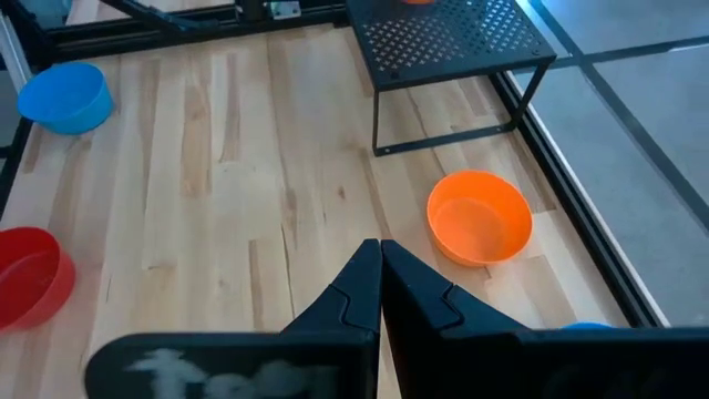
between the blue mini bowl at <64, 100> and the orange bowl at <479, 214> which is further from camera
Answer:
the blue mini bowl
